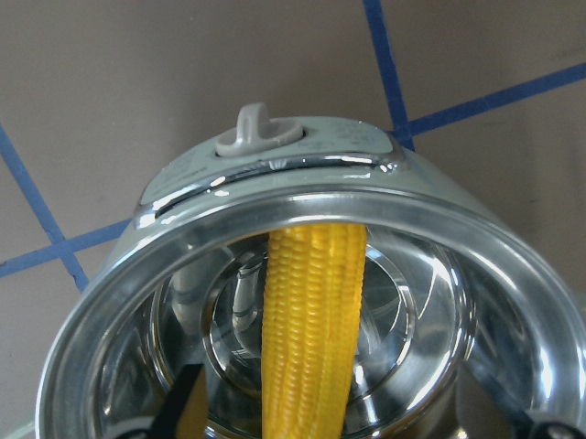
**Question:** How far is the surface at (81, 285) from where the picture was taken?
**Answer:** 297 millimetres

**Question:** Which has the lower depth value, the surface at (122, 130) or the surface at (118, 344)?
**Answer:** The surface at (118, 344)

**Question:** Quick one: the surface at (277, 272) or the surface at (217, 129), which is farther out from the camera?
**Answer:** The surface at (217, 129)

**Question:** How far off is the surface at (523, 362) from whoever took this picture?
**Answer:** 199 millimetres

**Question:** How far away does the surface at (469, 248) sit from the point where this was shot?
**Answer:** 160 millimetres

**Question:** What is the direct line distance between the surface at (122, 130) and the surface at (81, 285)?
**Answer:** 116 millimetres

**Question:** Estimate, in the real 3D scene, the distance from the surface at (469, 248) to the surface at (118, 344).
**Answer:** 154 millimetres

